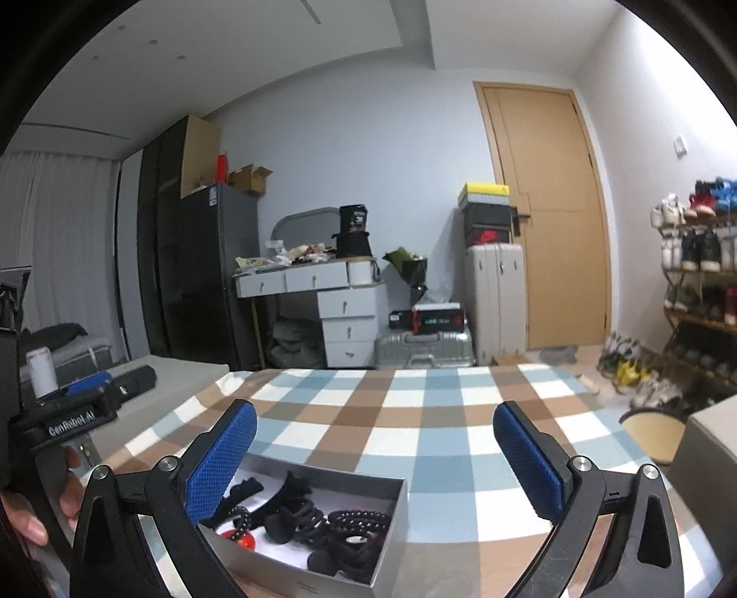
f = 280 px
depth at the surface at (595,229) (m)	1.57
camera depth of the surface at (564,179) (m)	1.56
depth to the surface at (421,293) (m)	1.76
measured depth of the surface at (507,506) (m)	0.19
